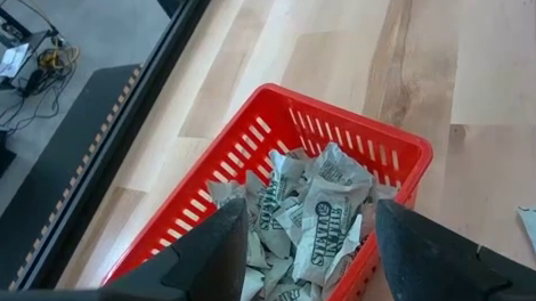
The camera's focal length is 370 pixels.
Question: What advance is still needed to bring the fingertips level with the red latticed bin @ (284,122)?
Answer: Along the tool axis, the red latticed bin sits beyond the tool tip by 13.0 centimetres.

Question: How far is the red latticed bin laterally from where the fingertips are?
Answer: The off-center distance of the red latticed bin from the gripper centerline is 0.7 centimetres to the left.

